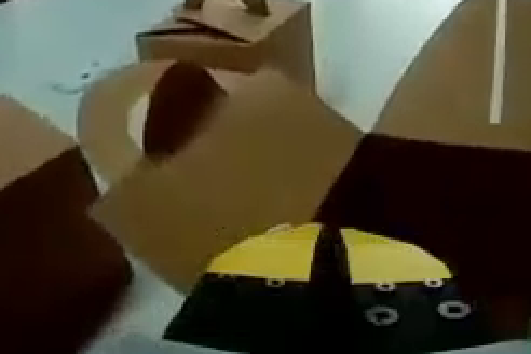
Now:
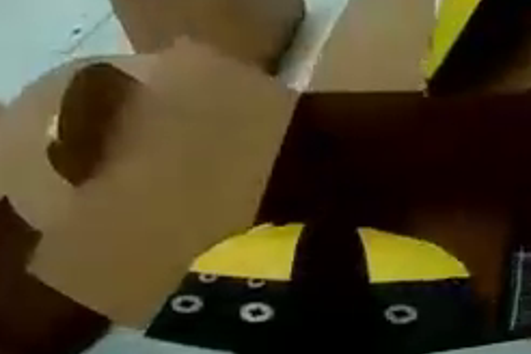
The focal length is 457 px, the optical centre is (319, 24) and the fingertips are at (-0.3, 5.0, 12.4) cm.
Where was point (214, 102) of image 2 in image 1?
[288, 122]
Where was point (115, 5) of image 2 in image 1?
[143, 51]
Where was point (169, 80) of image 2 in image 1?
[248, 95]
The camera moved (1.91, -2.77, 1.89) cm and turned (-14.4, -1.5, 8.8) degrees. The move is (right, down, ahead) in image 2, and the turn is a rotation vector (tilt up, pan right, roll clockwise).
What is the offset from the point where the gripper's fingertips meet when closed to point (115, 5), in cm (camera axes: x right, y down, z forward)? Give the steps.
Same point in image 1: (143, 51)
Lens distortion: too large to triangulate
Estimated depth ≈ 28.9 cm
Right of the camera ≈ -13.9 cm
Down from the camera ≈ -1.3 cm
From the fingertips = (right, down, depth) - fingertips = (-13.9, -1.3, 28.9) - (-0.3, 5.0, 12.4) = (-13.6, -6.3, 16.5) cm
Would closing now pinch that exact spot? no
